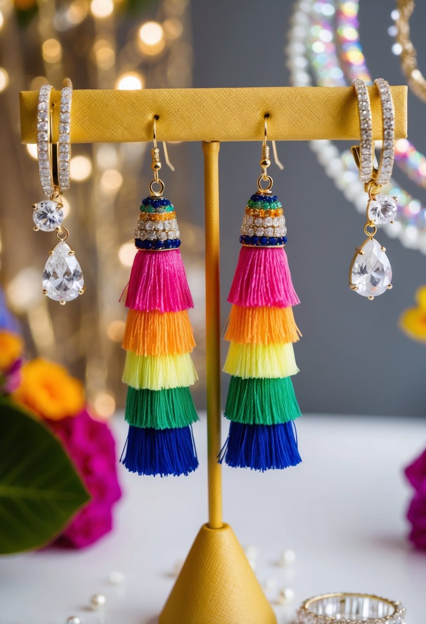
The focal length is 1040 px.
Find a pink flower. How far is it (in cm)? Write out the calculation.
Position in the image: (93, 475)
Opposite edges: (85, 409), (93, 542)
Size in the image = sqrt((93 - 85)^2 + (542 - 409)^2) = 133 px
Real size: about 4.3 cm
Distance from the camera = focal length * real size / size in the image = 1040 * 4.3 / 133 = 33.6 cm
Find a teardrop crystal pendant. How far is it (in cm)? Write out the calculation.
Position in the image: (62, 274)
Opposite edges: (61, 240), (63, 305)
Size in the image = sqrt((63 - 61)^2 + (305 - 240)^2) = 65 px
Real size: about 1.6 cm
Distance from the camera = focal length * real size / size in the image = 1040 * 1.6 / 65 = 25.6 cm
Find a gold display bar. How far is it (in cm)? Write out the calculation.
Position in the image: (213, 114)
Opposite edges: (22, 117), (403, 111)
Size in the image = sqrt((403 - 22)^2 + (117 - 111)^2) = 381 px
Real size: about 9.6 cm
Distance from the camera = focal length * real size / size in the image = 1040 * 9.6 / 381 = 26.2 cm
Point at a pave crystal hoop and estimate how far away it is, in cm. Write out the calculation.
Position in the image: (44, 140)
Opposite edges: (43, 85), (48, 196)
Size in the image = sqrt((48 - 43)^2 + (196 - 85)^2) = 111 px
Real size: about 2.7 cm
Distance from the camera = focal length * real size / size in the image = 1040 * 2.7 / 111 = 25.3 cm
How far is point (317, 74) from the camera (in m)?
0.419
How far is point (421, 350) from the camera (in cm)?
46.0
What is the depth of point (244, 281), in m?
0.268
